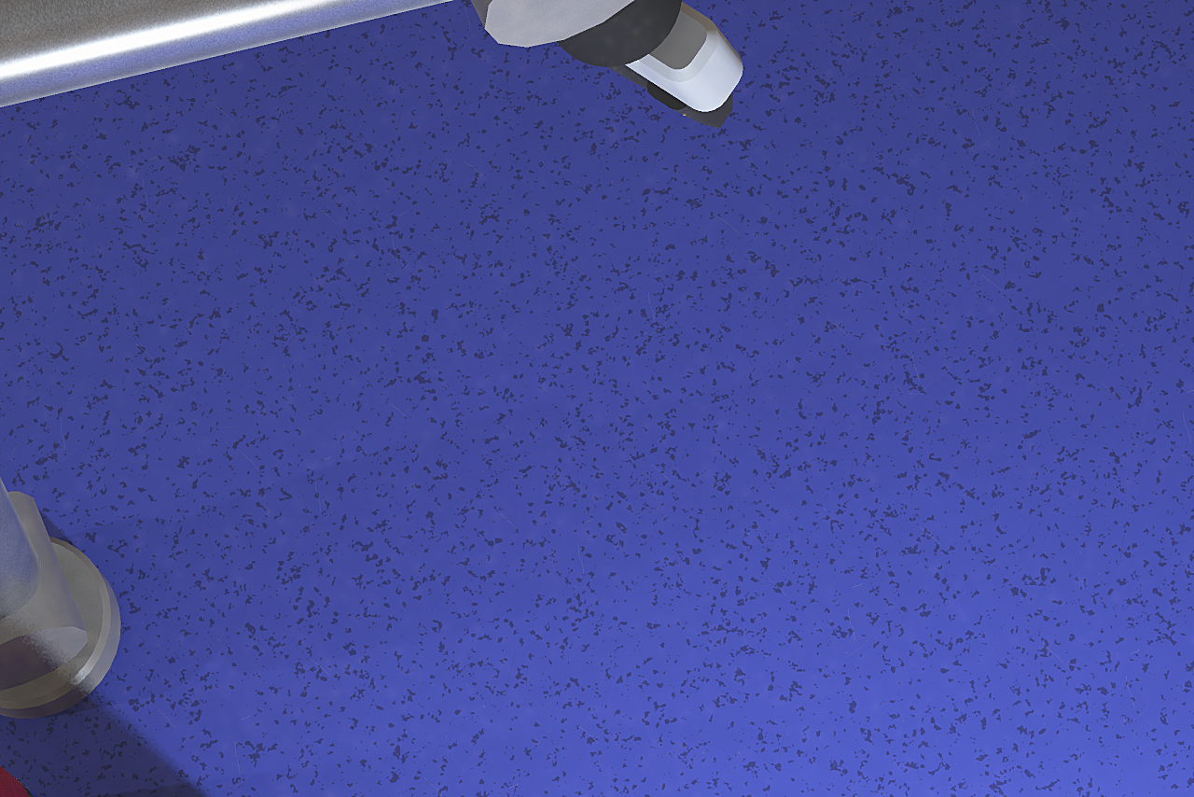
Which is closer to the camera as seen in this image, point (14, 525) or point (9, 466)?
point (14, 525)

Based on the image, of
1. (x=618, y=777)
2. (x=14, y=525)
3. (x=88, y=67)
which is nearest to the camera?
(x=88, y=67)

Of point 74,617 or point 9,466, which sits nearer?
point 74,617

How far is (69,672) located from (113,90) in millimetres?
411

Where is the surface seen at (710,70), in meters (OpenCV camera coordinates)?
(0.054, -0.157, 1.396)

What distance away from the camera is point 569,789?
1.78 m

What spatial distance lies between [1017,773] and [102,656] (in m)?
0.57

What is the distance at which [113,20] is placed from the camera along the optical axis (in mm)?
1177

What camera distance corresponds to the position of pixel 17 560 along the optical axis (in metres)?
1.66

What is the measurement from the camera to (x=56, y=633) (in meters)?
1.72

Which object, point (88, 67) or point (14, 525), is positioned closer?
point (88, 67)

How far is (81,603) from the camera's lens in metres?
1.81

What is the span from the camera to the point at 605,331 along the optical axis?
6.166 ft

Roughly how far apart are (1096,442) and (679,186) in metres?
0.32

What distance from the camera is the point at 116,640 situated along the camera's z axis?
5.987ft

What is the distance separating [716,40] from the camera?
1387mm

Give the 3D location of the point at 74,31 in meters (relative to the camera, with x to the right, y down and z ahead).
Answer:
(-0.210, -0.148, 1.171)

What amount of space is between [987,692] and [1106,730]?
0.247 ft

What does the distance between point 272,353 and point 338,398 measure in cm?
5.4

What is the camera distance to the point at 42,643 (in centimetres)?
172.6

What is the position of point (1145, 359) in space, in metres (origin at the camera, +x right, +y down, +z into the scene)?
(0.348, -0.025, 1.846)

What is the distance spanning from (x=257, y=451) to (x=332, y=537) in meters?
0.08

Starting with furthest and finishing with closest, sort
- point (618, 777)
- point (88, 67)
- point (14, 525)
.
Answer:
1. point (618, 777)
2. point (14, 525)
3. point (88, 67)
